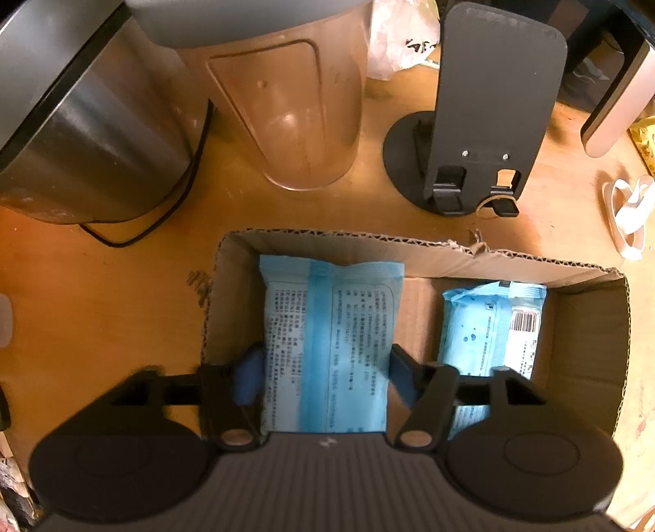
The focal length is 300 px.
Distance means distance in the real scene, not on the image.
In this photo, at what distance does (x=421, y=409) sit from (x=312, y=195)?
0.555 ft

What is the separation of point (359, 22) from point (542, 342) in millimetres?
221

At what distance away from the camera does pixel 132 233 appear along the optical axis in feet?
0.704

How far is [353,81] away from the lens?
0.352 ft

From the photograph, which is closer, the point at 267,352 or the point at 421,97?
the point at 267,352

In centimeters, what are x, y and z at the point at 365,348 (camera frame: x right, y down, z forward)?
(1.7, 3.1, 12.6)

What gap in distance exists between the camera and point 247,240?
0.453 feet

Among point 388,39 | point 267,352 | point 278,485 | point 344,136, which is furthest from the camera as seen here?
point 388,39

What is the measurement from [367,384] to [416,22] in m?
0.250

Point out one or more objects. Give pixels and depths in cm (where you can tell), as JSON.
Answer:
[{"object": "open cardboard box", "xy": [590, 328]}, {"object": "large blue packet", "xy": [327, 343], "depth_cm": 12.7}]

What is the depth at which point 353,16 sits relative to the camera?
0.224 feet

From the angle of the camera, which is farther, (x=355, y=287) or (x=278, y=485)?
(x=355, y=287)

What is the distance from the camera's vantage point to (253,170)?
0.213 m

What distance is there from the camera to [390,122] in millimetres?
212

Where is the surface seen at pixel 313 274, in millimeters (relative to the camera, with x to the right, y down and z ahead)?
(-6, -1, 135)

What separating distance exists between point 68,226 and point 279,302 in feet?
0.873

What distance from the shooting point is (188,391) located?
0.080 meters

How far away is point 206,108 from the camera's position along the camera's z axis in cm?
14.9
